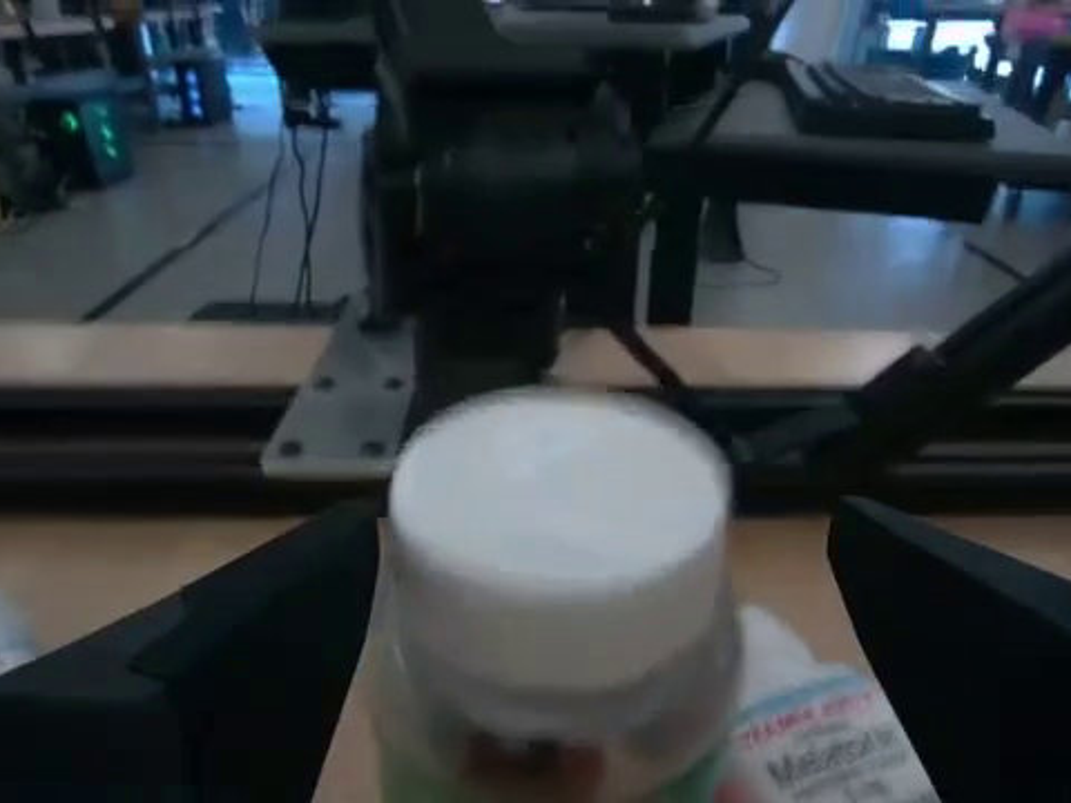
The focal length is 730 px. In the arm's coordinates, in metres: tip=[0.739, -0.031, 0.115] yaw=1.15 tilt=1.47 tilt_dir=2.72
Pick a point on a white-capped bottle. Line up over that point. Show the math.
White-capped bottle: at (558, 585)
Where the gripper would land: (608, 533)
Offset right in the picture ≈ -0.008 m
Offset up in the picture ≈ -0.026 m
Picture right, in the arm's axes = (cos(yaw), sin(yaw)) = (cos(1.15), sin(1.15)) = (0.408, 0.913)
Picture up, in the arm's axes = (-sin(yaw), cos(yaw)) = (-0.913, 0.408)
Move = offset right * picture right + offset up * picture up = -0.008 * (0.408, 0.913) + (-0.026) * (-0.913, 0.408) = (0.020, -0.018) m
Goal = tip + move = (0.739, -0.031) + (0.020, -0.018) = (0.759, -0.049) m
Distance to move = sqrt(0.020^2 + (-0.018)^2) = 0.027 m
Lined up before moving (within 0.02 m)? 0.027 >= 0.02, so no
